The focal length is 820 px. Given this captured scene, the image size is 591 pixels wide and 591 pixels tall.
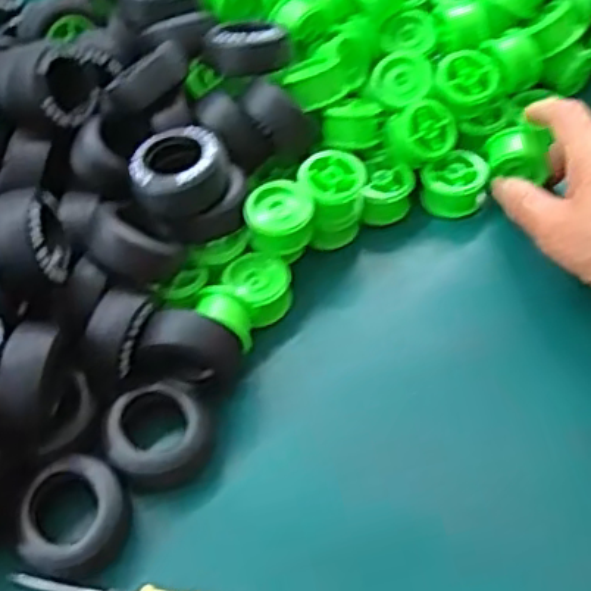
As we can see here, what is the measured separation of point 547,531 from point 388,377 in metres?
0.099

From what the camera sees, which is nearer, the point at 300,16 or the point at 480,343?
the point at 480,343

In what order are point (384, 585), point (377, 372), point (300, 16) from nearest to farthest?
point (384, 585) < point (377, 372) < point (300, 16)

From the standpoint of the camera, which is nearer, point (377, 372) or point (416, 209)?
point (377, 372)

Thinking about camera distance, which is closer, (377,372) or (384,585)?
(384,585)

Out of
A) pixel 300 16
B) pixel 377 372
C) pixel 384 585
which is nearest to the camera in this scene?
pixel 384 585

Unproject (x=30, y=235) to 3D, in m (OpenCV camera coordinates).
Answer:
(-0.120, -0.027, 0.365)

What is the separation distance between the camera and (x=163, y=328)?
1.251 ft

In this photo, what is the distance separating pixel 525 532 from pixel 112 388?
0.640 ft

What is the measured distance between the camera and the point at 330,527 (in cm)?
36.3

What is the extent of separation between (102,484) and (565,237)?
0.243m

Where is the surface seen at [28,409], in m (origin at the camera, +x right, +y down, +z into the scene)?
(-0.112, 0.048, 0.345)

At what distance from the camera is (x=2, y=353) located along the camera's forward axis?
346mm

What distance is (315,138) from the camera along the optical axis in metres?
0.455

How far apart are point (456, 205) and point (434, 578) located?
20.3 cm

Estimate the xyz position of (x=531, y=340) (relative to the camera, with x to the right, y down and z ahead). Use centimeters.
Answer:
(11.9, 2.2, 42.6)

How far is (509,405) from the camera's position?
15.69 inches

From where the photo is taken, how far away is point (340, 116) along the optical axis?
0.453 m

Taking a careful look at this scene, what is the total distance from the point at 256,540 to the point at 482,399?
0.126m

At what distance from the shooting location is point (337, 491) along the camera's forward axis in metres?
0.373

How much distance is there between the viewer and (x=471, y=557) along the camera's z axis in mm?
353

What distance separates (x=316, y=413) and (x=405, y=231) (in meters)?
0.126

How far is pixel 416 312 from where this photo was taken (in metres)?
0.431
